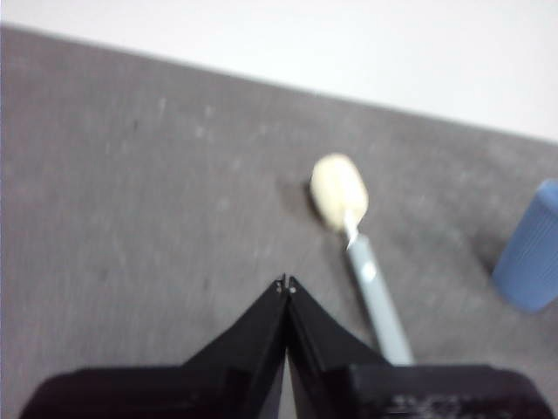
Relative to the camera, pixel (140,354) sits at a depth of twenty-four centimetres.
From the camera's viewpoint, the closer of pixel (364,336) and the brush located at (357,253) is pixel (364,336).
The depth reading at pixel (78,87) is fifty-three centimetres.
